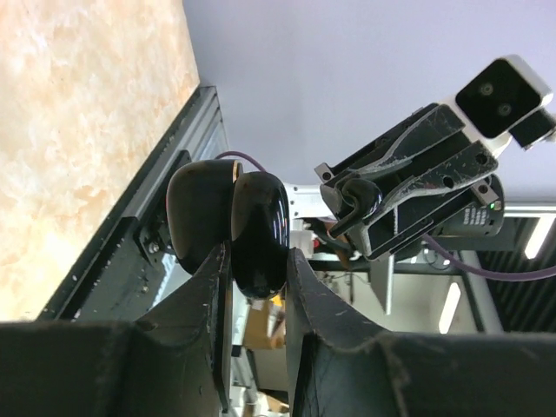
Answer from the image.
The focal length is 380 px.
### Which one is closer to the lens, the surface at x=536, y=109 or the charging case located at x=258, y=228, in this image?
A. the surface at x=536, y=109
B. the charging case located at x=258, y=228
B

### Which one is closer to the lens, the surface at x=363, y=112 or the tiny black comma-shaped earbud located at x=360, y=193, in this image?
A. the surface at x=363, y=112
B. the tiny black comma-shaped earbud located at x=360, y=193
B

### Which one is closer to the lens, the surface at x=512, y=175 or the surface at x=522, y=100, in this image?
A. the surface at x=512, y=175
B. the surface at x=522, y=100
B

